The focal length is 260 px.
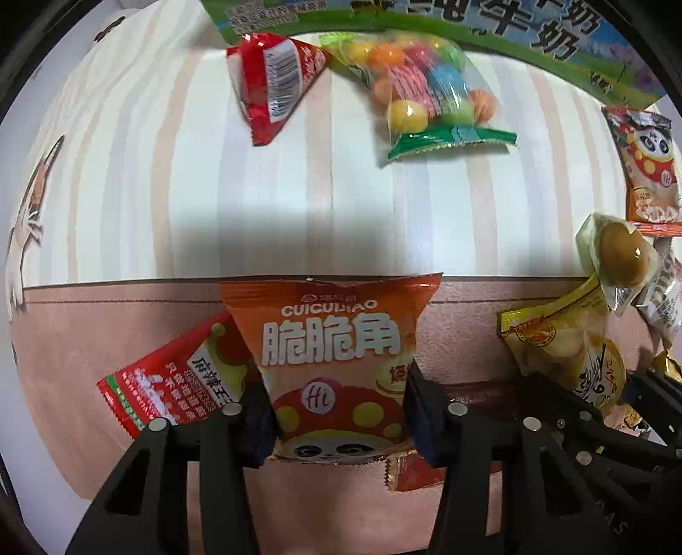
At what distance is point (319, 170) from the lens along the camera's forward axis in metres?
0.15

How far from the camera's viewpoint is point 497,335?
0.15 metres

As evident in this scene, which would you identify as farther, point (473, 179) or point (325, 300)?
point (473, 179)

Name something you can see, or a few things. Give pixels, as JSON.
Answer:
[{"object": "egg pouch", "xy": [617, 257]}, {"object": "barcode packet", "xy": [272, 85]}, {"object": "candy-ball bag", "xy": [431, 90]}]

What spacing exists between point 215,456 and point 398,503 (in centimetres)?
19.5

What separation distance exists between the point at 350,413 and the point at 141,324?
0.536 ft

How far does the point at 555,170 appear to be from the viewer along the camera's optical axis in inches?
5.59

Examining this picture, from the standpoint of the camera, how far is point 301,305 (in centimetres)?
8.8

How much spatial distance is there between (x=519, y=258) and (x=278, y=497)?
0.862ft

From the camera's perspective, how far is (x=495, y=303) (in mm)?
155

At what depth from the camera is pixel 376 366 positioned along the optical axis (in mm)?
83

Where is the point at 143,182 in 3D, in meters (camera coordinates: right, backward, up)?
(-0.147, -0.139, 0.082)

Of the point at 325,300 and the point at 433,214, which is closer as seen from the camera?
the point at 325,300

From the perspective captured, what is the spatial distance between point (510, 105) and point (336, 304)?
0.701 feet

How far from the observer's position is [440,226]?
15.1cm

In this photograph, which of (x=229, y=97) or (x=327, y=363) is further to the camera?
(x=229, y=97)

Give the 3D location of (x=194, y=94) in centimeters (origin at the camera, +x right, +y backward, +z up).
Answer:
(-11.8, -13.7, 15.7)

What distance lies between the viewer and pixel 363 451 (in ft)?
0.28
